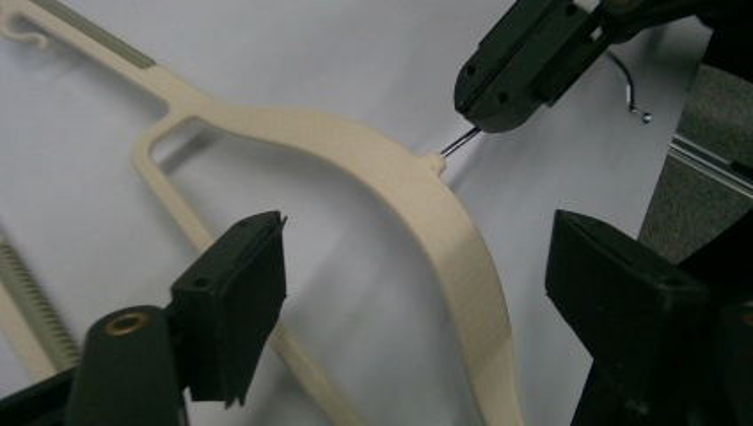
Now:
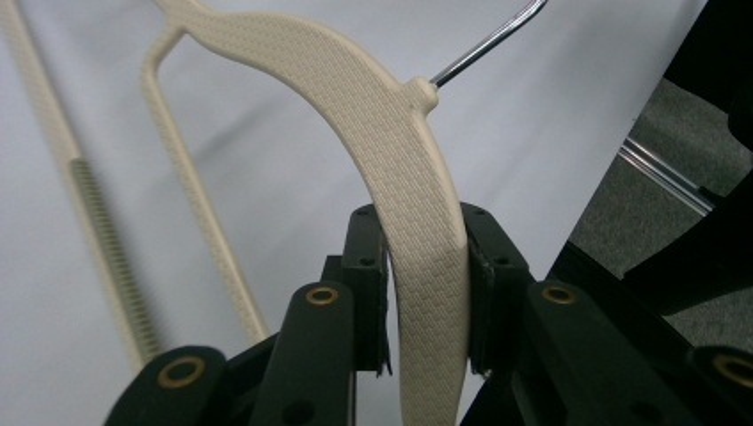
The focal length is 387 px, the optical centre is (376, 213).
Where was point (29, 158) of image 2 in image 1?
[5, 211]
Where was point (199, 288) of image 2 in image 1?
hidden
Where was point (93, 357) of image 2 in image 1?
out of view
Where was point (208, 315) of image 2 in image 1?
hidden
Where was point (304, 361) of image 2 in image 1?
on the gripper
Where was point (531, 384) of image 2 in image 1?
on the gripper
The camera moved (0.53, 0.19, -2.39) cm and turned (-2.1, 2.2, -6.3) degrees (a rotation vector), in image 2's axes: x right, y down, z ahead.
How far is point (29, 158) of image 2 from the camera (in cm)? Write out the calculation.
In image 1: (5, 211)
Lens distortion: small
Without the rotation = (5, 211) rotated by (2.1, -2.2, 6.3) degrees = (-22, 153)
Shift in x = -22 − 29 = -51 px
Pixels from centre = -22 − 376 = -398 px
Depth = (focal length × move right − pixels from centre × move ahead) ÷ shift = (387 × 0.53 − (-398) × (-2.39)) ÷ (-51) = (205.11 − 951.22) ÷ (-51) = -746.11 ÷ (-51) = 14.6 cm
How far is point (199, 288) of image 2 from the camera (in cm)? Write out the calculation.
In image 1: hidden, so can't triangulate
Depth by eye ≈ 14.0 cm
